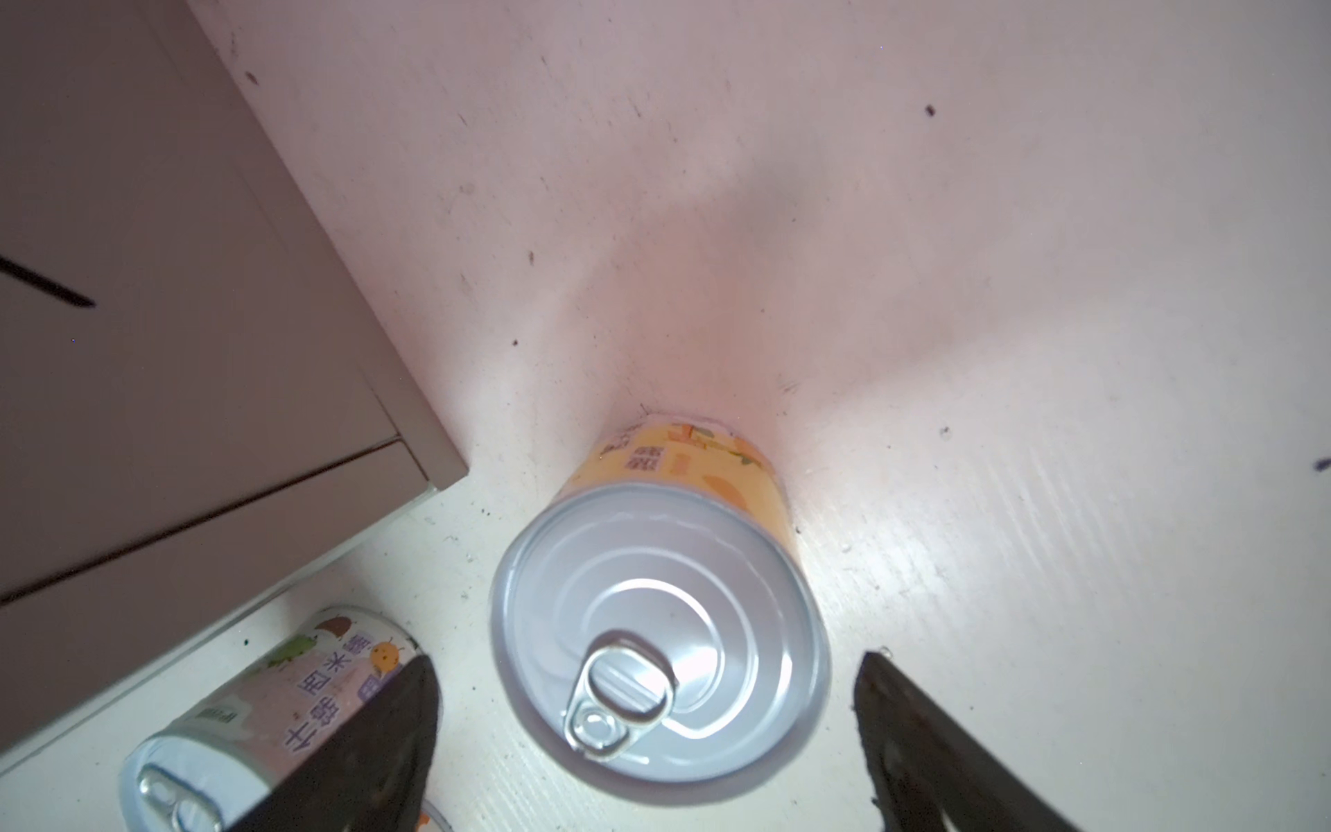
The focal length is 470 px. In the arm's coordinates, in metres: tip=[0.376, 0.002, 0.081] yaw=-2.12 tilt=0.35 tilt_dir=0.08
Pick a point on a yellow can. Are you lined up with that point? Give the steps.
Yellow can: pixel (659, 633)
Spot straight below the gripper: (636, 669)
Error right in the picture: about 0.004 m
Error up in the picture: about 0.006 m
Picture right, in the arm's axes = (cos(yaw), sin(yaw)) = (cos(-2.12), sin(-2.12)) = (-0.522, -0.853)
Picture up, in the arm's axes = (-sin(yaw), cos(yaw)) = (0.853, -0.522)
Move = error right * picture right + error up * picture up = 0.004 * (-0.522, -0.853) + 0.006 * (0.853, -0.522) = (0.003, -0.007) m
Target = tip + move = (0.376, 0.002) + (0.003, -0.007) = (0.379, -0.005) m
Distance to move = sqrt(0.003^2 + (-0.007)^2) = 0.008 m
Lined up (within 0.02 m)? 0.008 < 0.02, so yes
